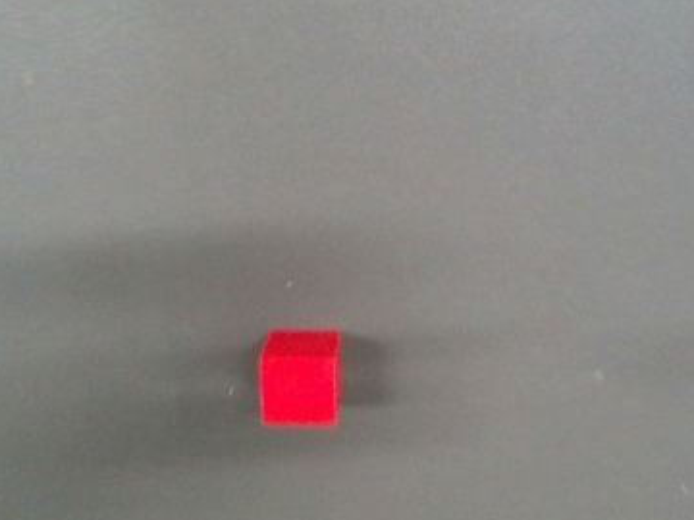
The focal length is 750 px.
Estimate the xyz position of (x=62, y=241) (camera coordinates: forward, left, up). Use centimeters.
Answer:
(36.7, 13.8, 0.9)

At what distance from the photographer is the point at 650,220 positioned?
13.93 inches

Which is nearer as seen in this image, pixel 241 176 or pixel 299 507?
pixel 241 176

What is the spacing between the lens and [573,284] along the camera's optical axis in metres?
0.364

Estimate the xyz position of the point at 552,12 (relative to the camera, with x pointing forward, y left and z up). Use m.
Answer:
(0.331, -0.090, 0.108)

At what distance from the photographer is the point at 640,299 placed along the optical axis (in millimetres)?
365

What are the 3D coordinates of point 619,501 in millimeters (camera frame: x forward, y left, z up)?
(396, -149, -132)

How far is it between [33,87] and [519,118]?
222 mm

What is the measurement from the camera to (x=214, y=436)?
1.291 ft

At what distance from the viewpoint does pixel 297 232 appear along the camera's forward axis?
1.186 feet

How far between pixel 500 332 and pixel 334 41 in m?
0.160

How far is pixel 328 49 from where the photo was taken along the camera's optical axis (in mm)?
339

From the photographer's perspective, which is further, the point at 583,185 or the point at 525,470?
the point at 525,470

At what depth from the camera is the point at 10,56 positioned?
13.57 inches

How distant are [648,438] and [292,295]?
0.664 ft

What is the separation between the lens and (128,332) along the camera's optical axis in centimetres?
37.9

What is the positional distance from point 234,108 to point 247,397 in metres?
0.146

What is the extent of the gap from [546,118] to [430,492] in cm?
20.4

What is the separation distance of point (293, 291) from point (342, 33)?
0.123 meters

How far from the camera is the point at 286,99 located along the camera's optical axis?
0.345 m

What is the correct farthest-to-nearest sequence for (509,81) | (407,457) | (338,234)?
(407,457) > (338,234) > (509,81)

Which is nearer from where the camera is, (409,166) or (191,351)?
(409,166)

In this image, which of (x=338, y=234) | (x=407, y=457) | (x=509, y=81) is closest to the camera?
(x=509, y=81)
